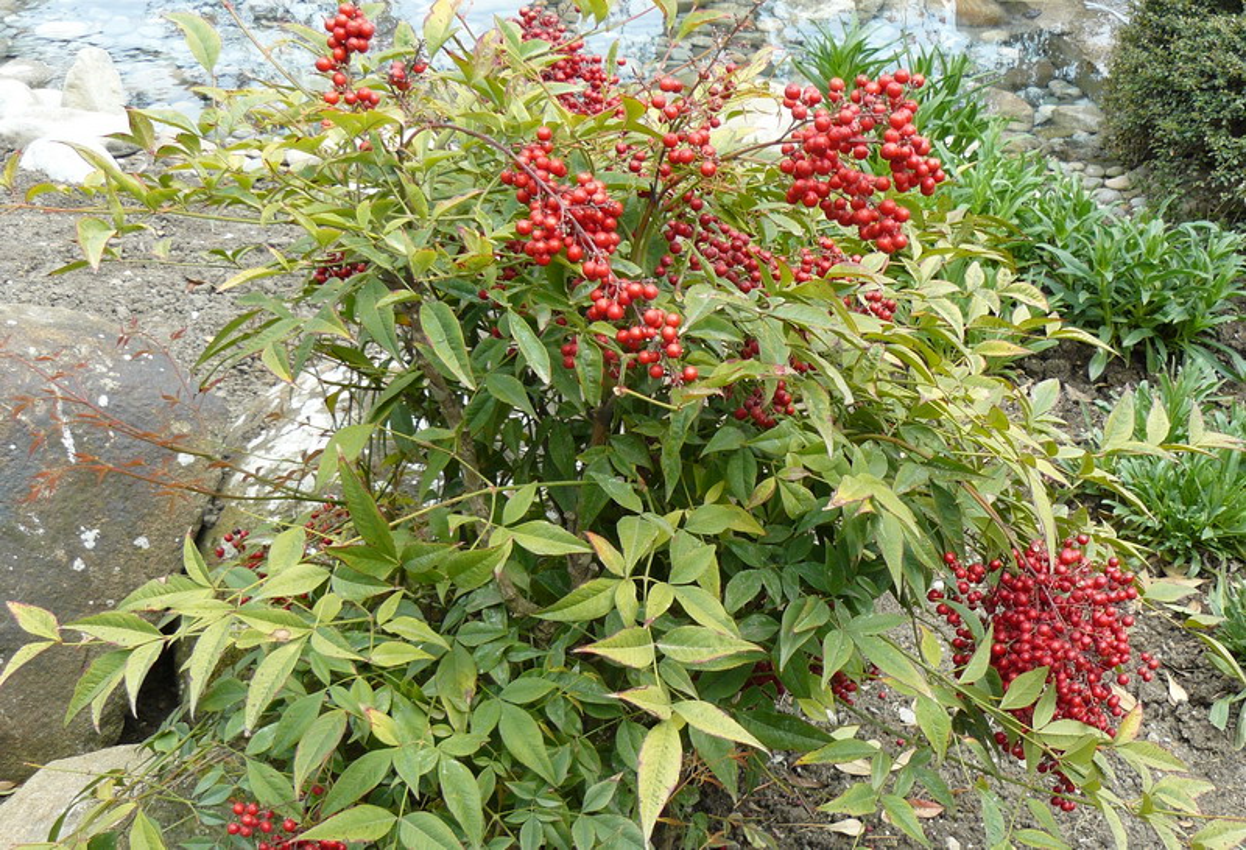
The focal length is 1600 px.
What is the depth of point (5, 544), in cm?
112.3
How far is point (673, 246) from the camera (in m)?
0.892
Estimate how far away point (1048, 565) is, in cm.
91.2
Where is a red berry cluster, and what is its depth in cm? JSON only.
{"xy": [1052, 634], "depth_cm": 89.8}
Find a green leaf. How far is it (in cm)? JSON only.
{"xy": [658, 772], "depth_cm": 79.4}
